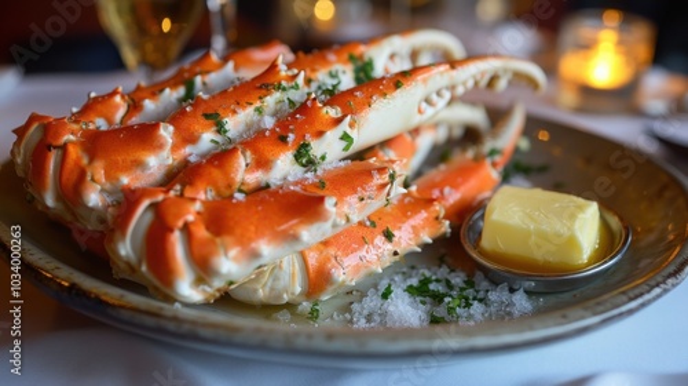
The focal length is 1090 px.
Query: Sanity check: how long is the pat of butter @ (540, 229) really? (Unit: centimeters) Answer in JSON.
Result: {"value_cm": 5.3}
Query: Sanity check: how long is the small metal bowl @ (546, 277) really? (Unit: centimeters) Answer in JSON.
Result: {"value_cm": 6.7}
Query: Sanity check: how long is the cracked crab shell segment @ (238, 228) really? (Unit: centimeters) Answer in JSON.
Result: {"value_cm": 11.4}
